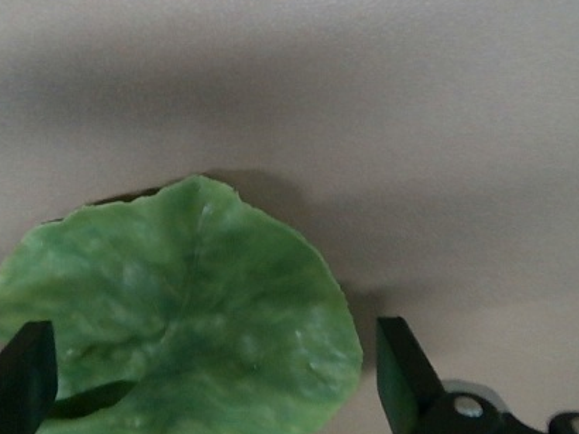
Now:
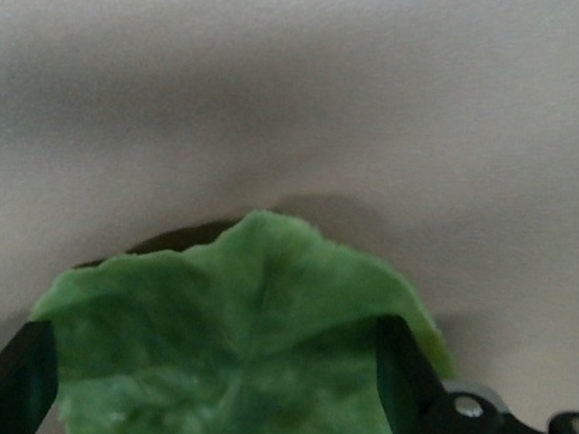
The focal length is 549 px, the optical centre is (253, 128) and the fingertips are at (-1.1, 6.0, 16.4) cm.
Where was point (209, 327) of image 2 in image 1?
[152, 273]
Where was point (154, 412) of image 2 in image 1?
[105, 348]
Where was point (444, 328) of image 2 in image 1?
[350, 293]
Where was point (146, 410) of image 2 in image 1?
[98, 347]
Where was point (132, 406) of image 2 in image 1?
[86, 343]
